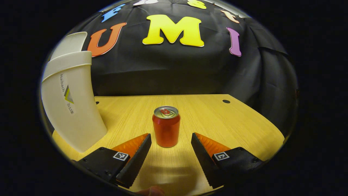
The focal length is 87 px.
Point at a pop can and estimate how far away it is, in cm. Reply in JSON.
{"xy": [166, 126], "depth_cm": 16.1}
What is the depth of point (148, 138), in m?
0.129
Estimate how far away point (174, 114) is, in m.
0.170
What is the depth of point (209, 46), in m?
0.384
